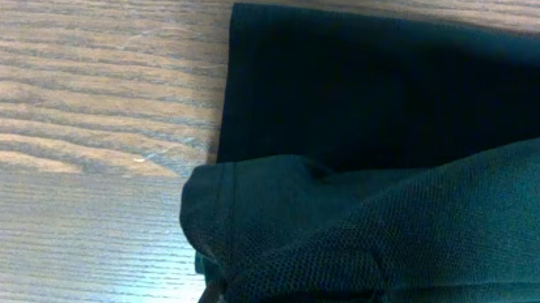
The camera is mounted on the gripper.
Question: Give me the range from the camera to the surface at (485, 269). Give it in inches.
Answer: The camera is 6.9 inches from the surface at (485, 269).

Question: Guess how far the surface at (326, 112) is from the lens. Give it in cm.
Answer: That's 25.9 centimetres.

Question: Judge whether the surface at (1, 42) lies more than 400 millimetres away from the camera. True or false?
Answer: False.

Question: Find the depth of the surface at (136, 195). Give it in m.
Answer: Roughly 0.257 metres from the viewpoint.

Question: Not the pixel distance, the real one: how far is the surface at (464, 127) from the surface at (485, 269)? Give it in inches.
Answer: Looks like 4.4 inches.

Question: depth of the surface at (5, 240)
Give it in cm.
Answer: Roughly 25.3 centimetres from the viewpoint.

